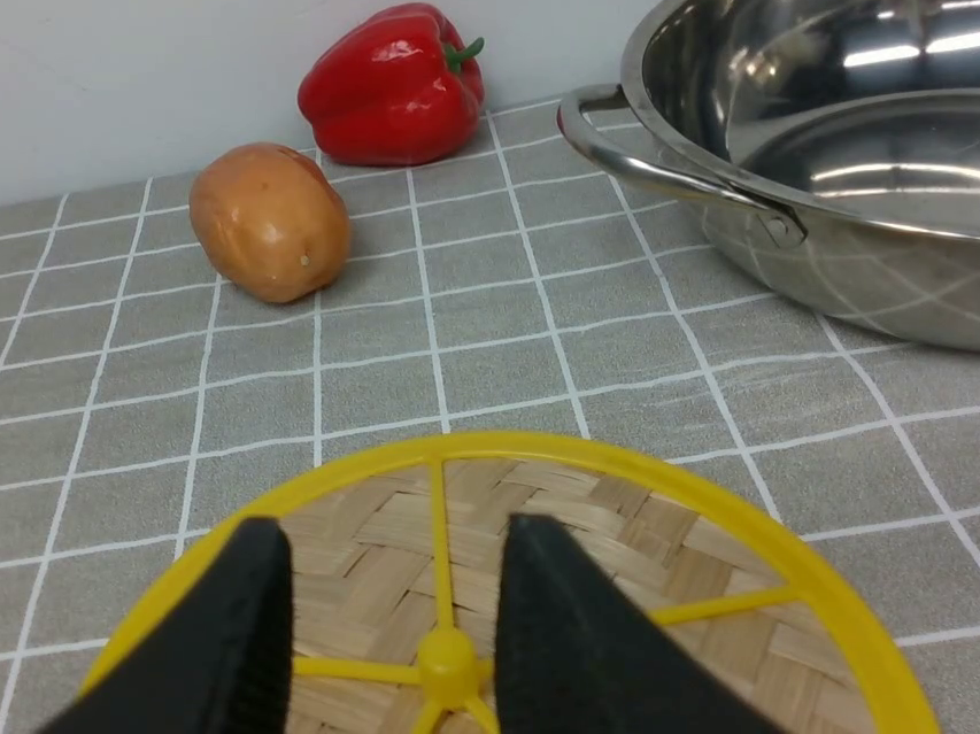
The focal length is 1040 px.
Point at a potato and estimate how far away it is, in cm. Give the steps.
Position in the image: (269, 216)
Edges: (232, 149), (310, 293)
Apparent size = sqrt((310 - 232)^2 + (293 - 149)^2) = 164 px
Physical size ≈ 6.8 cm
Distance from the camera = focal length * physical size / apparent size = 1040 * 6.8 / 164 = 43.1 cm
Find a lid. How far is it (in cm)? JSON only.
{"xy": [610, 527], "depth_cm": 28.6}
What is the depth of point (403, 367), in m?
0.374
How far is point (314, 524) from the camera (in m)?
0.306
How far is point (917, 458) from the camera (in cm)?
30.3
